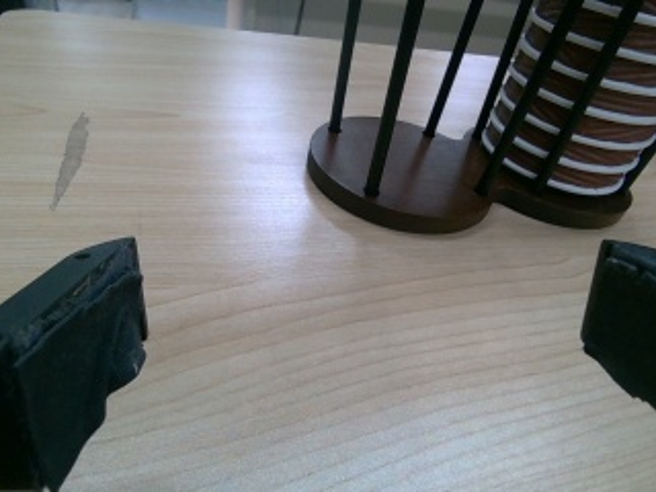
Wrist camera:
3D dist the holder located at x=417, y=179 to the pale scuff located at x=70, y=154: 17.7 cm.
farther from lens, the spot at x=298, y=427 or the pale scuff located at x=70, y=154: The pale scuff located at x=70, y=154.
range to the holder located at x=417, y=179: 23.9 cm.
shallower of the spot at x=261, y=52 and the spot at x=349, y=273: The spot at x=349, y=273.
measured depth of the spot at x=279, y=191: 22.6 cm.
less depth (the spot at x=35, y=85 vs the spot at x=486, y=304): The spot at x=486, y=304.
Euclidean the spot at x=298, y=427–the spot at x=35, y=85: 26.4 cm.
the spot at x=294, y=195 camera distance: 22.6 cm.
